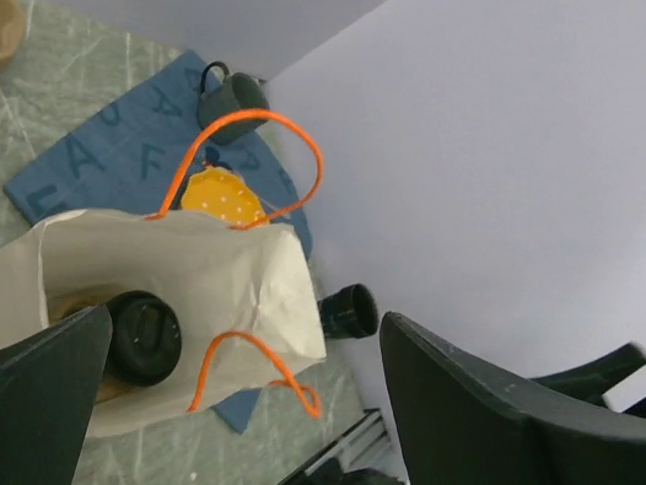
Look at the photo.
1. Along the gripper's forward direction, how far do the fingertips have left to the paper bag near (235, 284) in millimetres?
177 mm
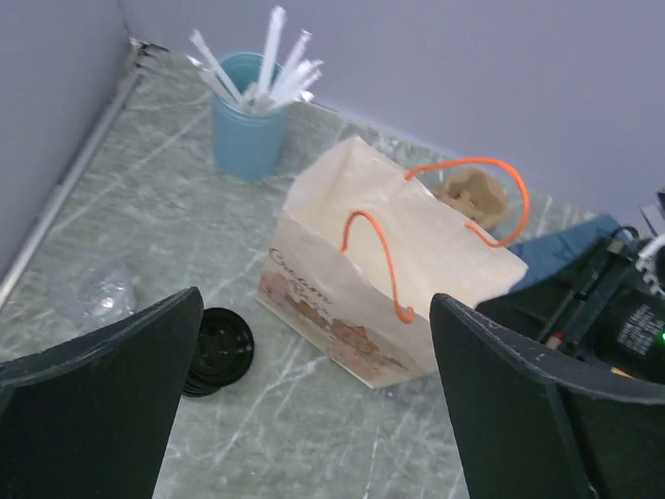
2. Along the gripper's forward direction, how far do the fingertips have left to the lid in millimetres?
126 mm
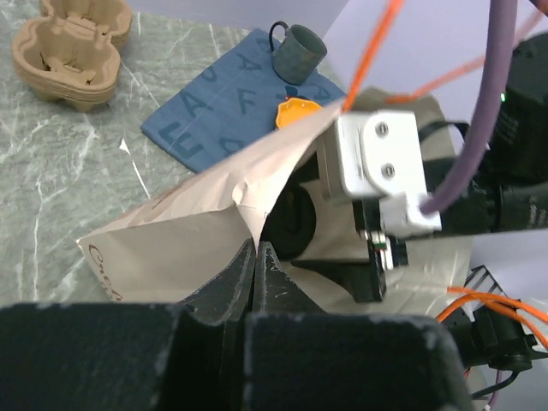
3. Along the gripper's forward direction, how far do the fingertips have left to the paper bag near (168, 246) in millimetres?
18 mm
